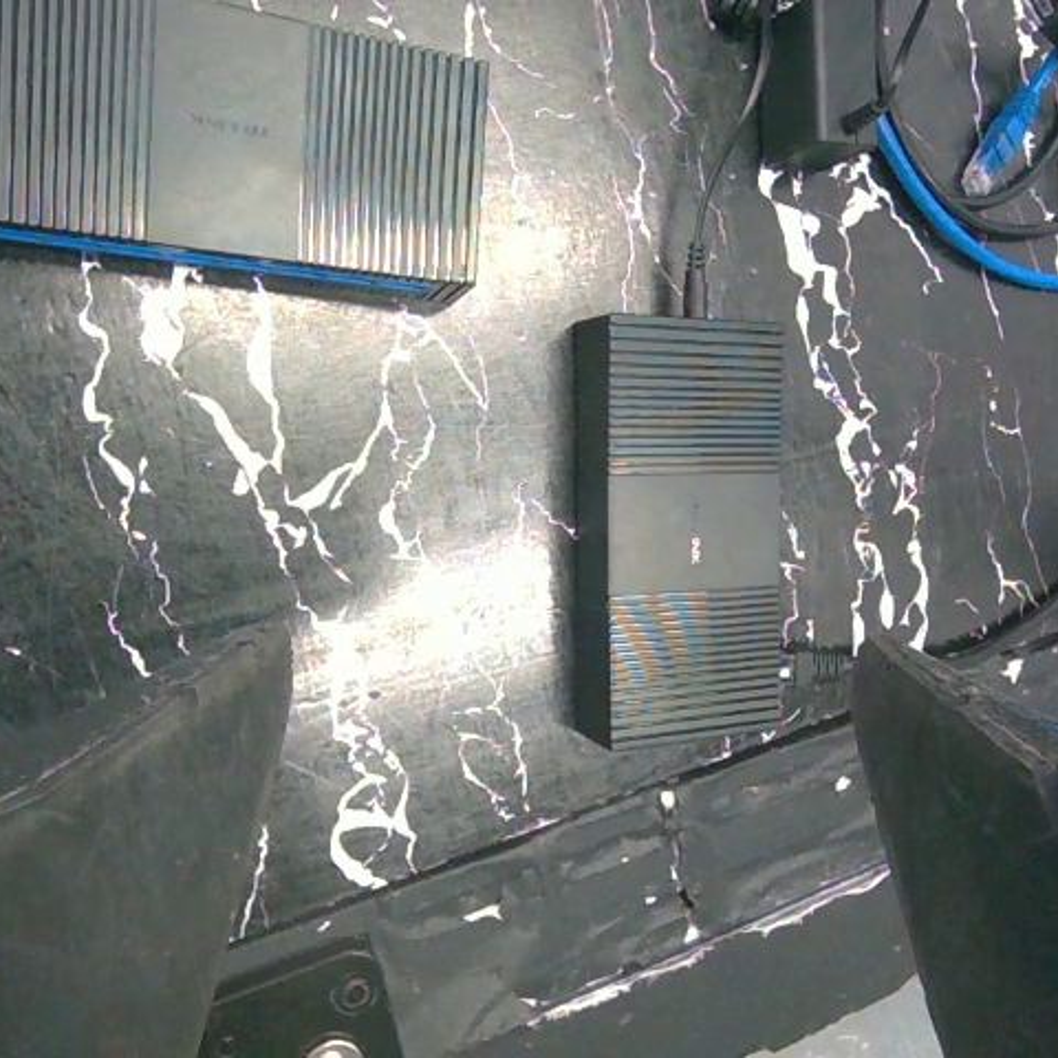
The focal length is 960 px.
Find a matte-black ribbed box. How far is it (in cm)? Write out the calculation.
Pixel: (673, 375)
Opposite edges: (676, 318), (676, 739)
Size in the image = 739 - 318 = 421 px
Physical size ~ 13.6 cm
Distance = focal length * physical size / size in the image = 960 * 13.6 / 421 = 31.0 cm
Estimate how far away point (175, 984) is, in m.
0.11
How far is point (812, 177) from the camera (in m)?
0.35
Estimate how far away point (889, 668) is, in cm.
13.2
